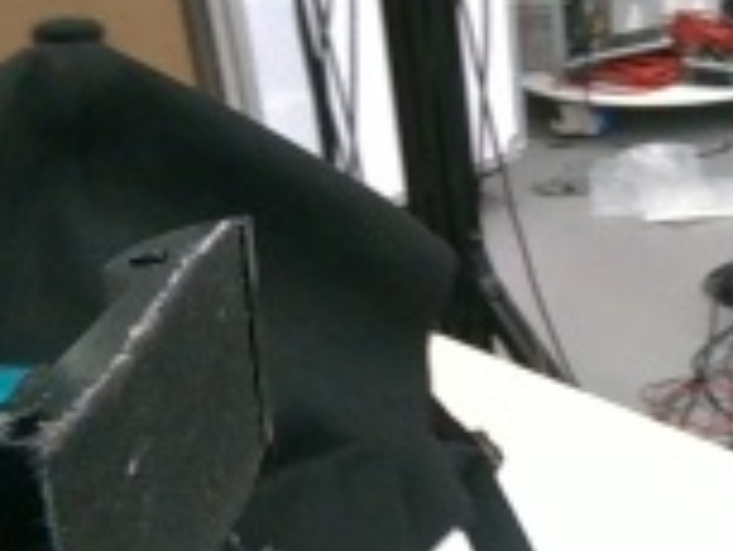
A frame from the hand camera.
Checking pixel 131,83 against pixel 721,93, the one with less depth is pixel 131,83.
The camera sees pixel 524,112 at a depth of 304.0 centimeters.
The Euclidean distance from pixel 452,227 to pixel 390,510 measures 131.1 centimeters.
